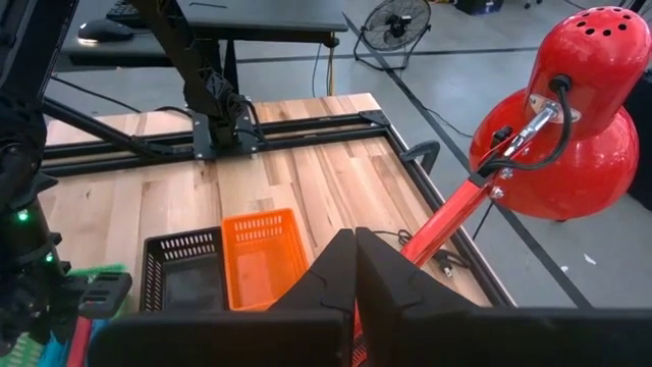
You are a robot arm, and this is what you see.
**Distance between pixel (599,126) and pixel (333,108) please
[1] 660 mm [2] 383 mm [3] 222 mm [4] 1140 mm**
1

**I'm trying to tell which is farther from the camera, pixel (452,80) or pixel (333,108).
[1] pixel (333,108) [2] pixel (452,80)**
2

**Is pixel (476,114) or pixel (69,117) the nearer one?
[1] pixel (476,114) [2] pixel (69,117)**
2

**Please tell me the depth of pixel (273,52) as seen from the camera.
[1] 1313 mm [2] 276 mm [3] 2864 mm [4] 602 mm**
3

